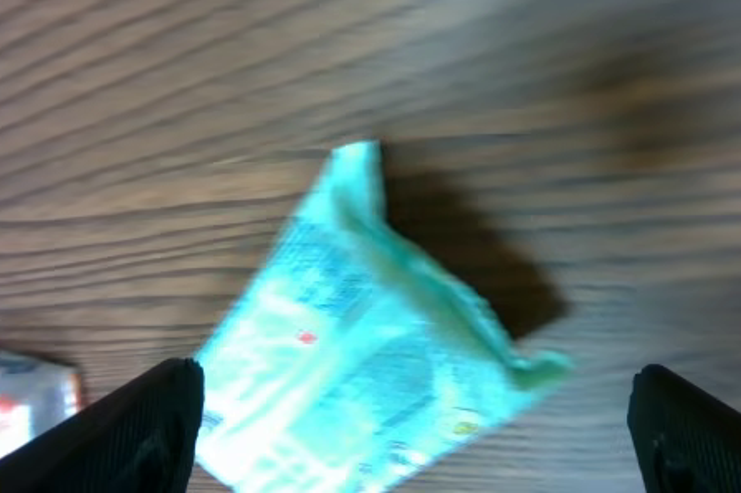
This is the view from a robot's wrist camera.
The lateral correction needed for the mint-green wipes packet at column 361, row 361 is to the left.
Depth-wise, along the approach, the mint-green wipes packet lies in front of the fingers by 3.5 cm.
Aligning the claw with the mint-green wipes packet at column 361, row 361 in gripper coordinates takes 1.5 cm left and 2.5 cm down.
